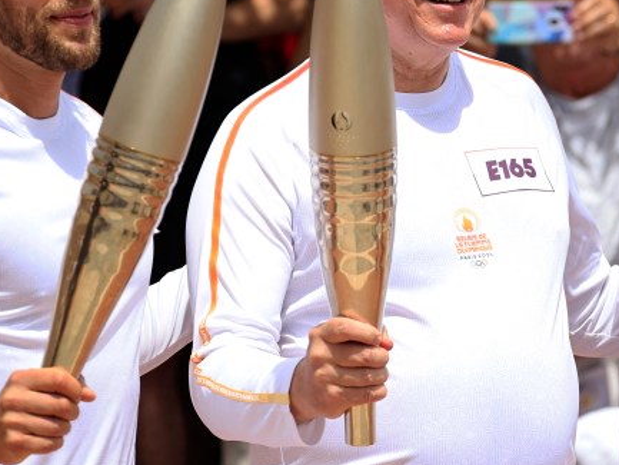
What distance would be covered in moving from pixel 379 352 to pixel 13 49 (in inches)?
72.5

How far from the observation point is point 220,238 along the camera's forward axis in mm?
7168

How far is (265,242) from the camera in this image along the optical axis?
7.17 meters

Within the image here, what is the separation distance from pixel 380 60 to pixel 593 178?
7.13 m

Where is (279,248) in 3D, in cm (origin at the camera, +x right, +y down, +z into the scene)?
(-5, 3, 721)

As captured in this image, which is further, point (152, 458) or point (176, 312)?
point (152, 458)

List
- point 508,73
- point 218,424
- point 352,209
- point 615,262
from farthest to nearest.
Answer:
point 615,262 → point 508,73 → point 218,424 → point 352,209

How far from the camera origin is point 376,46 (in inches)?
217

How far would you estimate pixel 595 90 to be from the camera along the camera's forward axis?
1295cm

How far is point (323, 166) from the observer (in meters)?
5.47

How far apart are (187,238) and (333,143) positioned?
1.91 m

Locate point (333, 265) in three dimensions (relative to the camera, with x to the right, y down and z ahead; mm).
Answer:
(33, 45, 5537)

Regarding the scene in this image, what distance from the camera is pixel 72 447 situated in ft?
23.5

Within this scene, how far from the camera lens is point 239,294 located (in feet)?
23.1

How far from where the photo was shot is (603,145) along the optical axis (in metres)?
12.6

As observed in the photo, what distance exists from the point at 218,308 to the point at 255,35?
580 centimetres

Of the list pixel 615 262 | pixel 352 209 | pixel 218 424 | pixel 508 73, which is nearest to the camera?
pixel 352 209

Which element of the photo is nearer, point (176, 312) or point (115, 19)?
point (176, 312)

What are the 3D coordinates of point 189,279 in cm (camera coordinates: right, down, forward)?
(-22, 9, 751)

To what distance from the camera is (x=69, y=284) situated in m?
5.34

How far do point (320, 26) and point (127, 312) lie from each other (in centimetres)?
191

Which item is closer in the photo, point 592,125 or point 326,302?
point 326,302

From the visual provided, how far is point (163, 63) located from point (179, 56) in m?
0.02
